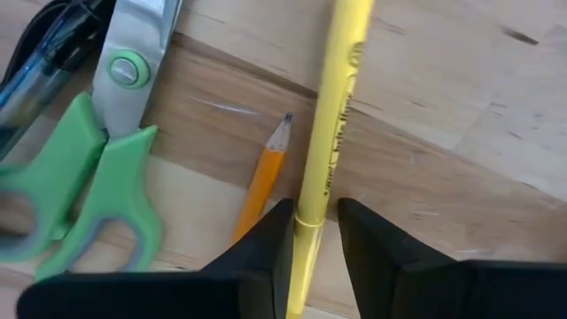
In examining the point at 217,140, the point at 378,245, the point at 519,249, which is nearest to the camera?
the point at 378,245

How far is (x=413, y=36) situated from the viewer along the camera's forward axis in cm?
7.6

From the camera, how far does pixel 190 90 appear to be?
82mm

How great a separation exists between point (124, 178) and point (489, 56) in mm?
112

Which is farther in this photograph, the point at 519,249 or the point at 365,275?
the point at 519,249

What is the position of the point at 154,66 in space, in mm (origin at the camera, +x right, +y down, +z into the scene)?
(-35, -25, 77)

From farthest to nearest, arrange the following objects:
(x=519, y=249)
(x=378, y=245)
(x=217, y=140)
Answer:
(x=519, y=249) → (x=217, y=140) → (x=378, y=245)

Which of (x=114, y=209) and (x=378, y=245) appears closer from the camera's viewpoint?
(x=378, y=245)

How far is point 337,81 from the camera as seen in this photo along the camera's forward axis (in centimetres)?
7.5

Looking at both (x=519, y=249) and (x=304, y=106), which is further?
(x=519, y=249)

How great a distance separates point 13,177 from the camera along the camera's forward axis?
8.5cm

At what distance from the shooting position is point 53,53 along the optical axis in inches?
2.90

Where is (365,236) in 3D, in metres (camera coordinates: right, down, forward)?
(0.021, 0.020, 0.077)

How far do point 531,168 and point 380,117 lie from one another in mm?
55

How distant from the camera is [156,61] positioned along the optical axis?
0.077 m

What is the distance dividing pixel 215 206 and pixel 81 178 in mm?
42

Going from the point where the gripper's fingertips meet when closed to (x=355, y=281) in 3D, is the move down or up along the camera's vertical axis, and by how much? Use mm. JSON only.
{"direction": "down", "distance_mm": 17}

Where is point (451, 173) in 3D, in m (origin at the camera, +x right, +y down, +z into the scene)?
(0.054, 0.004, 0.094)

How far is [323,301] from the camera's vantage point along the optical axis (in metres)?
0.123

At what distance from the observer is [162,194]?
98 mm

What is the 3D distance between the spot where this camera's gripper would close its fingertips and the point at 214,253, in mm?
42

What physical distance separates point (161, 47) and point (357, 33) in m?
0.051

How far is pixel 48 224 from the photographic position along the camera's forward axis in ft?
0.307

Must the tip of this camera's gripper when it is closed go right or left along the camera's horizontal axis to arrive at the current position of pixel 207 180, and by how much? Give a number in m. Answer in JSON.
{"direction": "left", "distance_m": 0.037}

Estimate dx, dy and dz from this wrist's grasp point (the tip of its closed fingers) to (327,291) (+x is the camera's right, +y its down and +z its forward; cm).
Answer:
(0.6, 3.5, 1.1)

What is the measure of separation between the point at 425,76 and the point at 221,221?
8.0 cm
